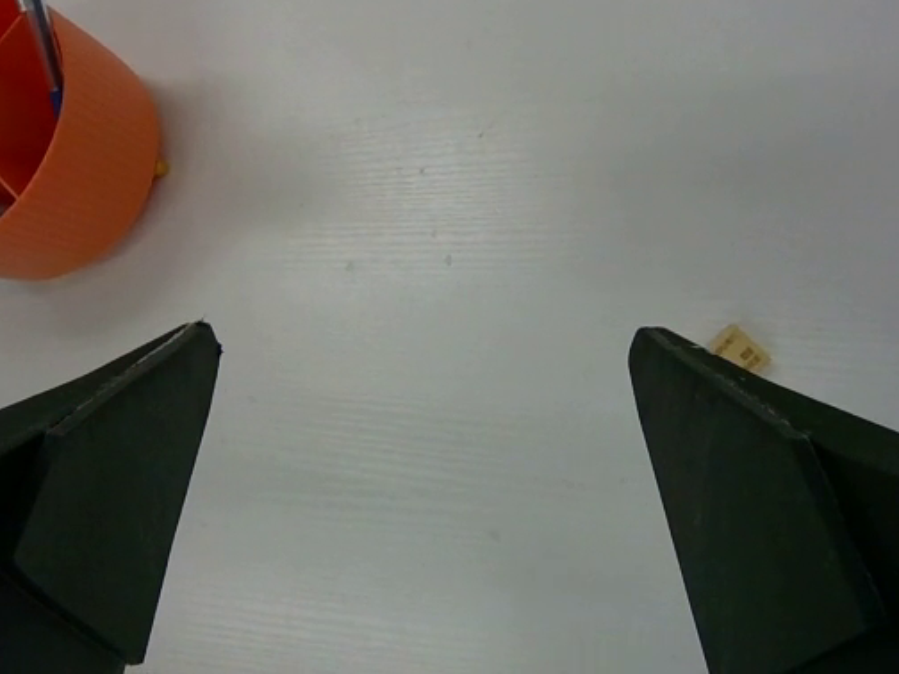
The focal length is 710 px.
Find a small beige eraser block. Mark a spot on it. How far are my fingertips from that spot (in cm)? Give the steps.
Where the fingertips would meet: at (418, 341), depth ≈ 14.9 cm
Small beige eraser block: at (728, 339), depth ≈ 30.4 cm
Ahead = object depth − fingertip depth = 30.4 − 14.9 = 15.5 cm
Right of the fingertips ≈ 13.5 cm
Down from the fingertips ≈ 2.1 cm
Straight-line distance = √(ahead² + right² + down²) = √(15.5² + 13.5² + 2.1²) = 20.7 cm
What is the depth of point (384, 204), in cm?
37.3
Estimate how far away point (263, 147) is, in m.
0.400
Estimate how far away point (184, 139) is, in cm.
41.5
